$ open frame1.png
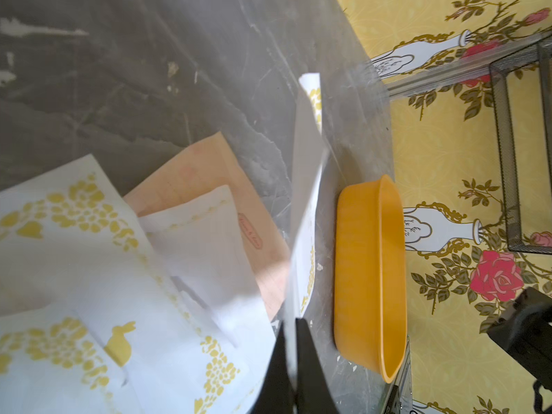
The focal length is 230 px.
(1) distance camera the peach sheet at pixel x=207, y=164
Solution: 14.1 cm
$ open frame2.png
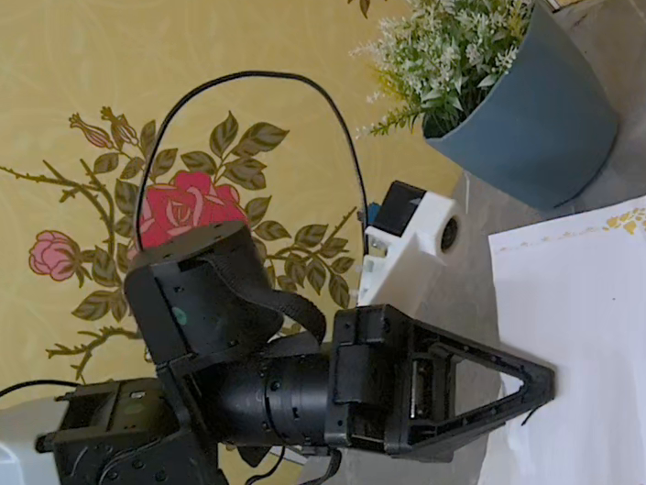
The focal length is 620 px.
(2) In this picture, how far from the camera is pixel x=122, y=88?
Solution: 71.1 cm
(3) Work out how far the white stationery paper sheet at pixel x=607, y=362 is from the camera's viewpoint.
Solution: 25.9 cm
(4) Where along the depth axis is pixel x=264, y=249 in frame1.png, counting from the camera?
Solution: 18.2 cm
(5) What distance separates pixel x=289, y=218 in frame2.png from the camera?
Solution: 75.9 cm
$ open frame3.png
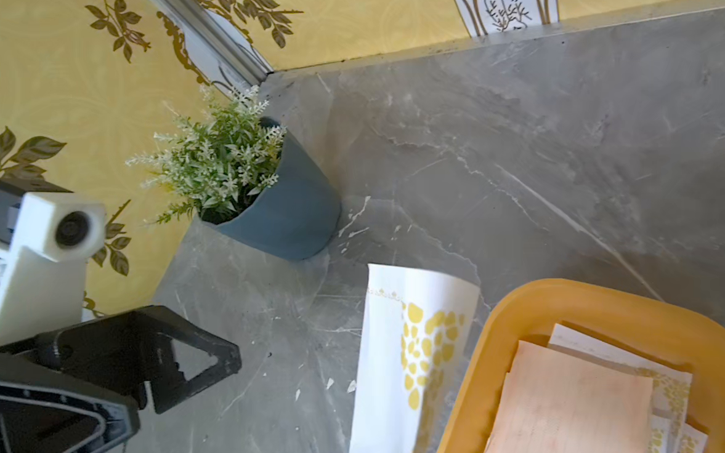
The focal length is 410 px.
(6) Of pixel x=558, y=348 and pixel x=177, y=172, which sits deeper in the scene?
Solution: pixel x=177, y=172
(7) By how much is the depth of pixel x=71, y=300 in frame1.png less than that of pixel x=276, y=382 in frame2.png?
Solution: 20.8 cm
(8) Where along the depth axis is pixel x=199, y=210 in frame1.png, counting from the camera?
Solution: 13.6 cm
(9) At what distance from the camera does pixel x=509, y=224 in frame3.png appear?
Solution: 40.4 cm
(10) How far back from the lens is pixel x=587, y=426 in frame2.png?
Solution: 26.0 cm
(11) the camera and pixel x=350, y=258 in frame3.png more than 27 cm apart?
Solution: yes
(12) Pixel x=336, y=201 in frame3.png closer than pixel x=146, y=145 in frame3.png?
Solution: yes
